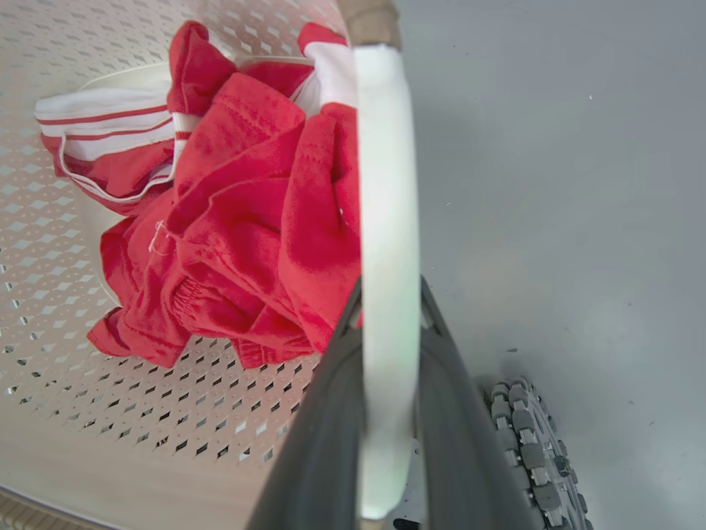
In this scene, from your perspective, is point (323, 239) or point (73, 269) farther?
point (73, 269)

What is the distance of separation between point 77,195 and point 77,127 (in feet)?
0.184

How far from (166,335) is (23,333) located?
12.3 centimetres

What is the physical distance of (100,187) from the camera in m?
0.272

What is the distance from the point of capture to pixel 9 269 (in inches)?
10.91

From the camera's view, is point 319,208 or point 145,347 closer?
point 319,208

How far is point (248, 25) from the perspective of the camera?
0.678 ft

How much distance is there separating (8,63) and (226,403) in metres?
0.252

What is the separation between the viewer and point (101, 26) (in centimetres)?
22.0

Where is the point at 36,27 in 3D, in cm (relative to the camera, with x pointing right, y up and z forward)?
(-19.1, 14.3, 21.9)

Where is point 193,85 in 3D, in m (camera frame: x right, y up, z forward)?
(-0.085, 0.095, 0.196)

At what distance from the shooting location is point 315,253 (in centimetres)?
14.9

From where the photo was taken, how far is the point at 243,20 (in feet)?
0.673

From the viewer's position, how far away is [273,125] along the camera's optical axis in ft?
0.586

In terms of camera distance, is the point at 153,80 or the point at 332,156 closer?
the point at 332,156

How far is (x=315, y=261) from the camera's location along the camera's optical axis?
14.7cm

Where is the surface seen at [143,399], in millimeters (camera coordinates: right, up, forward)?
(-131, -84, 235)

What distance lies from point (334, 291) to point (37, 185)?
0.914 feet

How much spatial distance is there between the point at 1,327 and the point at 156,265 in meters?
0.139

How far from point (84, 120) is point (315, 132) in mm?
212

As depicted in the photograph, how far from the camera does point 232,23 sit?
20.8 centimetres
